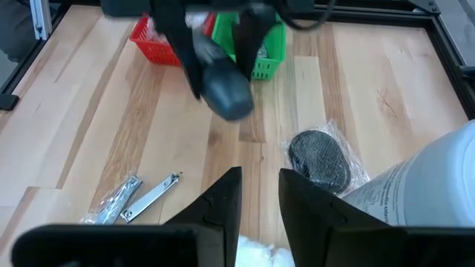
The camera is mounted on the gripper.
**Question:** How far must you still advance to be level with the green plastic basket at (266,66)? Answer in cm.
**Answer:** Measured along the approach axis, the fingertips are short of the green plastic basket at (266,66) by 28.2 centimeters.

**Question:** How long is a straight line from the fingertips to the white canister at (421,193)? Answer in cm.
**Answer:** Straight-line range from the fingertips to the white canister at (421,193): 7.6 centimeters.

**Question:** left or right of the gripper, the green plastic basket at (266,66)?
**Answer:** The green plastic basket at (266,66) lies to the gripper's right.

